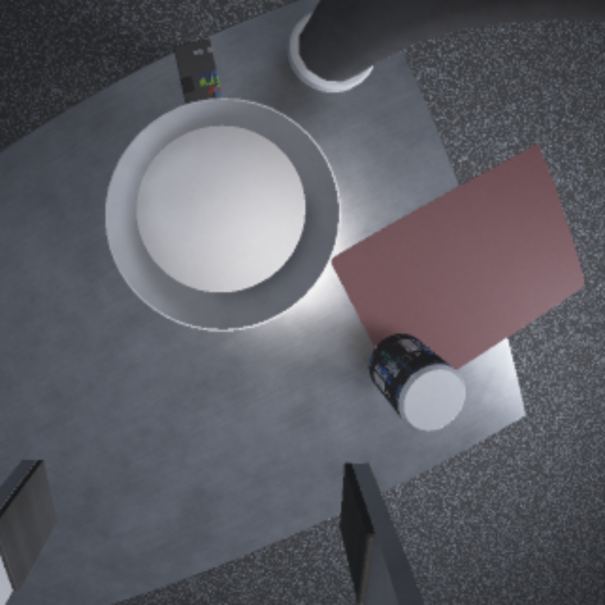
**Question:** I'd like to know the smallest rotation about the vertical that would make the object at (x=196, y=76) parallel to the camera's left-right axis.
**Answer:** about 80°

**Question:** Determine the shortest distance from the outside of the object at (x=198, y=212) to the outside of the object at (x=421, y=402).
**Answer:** about 13.3 cm

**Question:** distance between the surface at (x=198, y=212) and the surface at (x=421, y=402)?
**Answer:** about 29.4 cm

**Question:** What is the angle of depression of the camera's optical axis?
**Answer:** about 73°

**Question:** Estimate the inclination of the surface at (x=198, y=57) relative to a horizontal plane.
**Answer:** about 0°

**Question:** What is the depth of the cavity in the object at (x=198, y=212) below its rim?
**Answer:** about 10.5 cm

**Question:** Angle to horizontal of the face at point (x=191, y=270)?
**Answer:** about 0°

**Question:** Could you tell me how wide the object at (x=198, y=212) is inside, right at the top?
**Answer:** about 19.4 cm

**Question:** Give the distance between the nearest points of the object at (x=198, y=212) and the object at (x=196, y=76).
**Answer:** about 1.5 cm

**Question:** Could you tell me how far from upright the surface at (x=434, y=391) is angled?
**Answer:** about 90°

